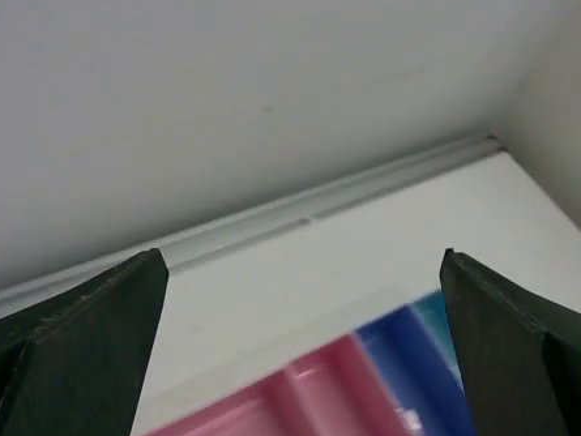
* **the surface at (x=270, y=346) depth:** 54.2 cm
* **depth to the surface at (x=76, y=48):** 36.8 cm
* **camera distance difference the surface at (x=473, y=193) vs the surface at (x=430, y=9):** 19.9 cm
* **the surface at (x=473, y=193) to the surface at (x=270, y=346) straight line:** 39.4 cm
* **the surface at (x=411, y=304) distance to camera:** 52.5 cm
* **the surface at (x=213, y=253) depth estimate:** 59.2 cm
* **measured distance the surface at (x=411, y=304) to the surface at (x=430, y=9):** 32.1 cm
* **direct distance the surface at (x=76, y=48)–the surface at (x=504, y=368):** 36.5 cm
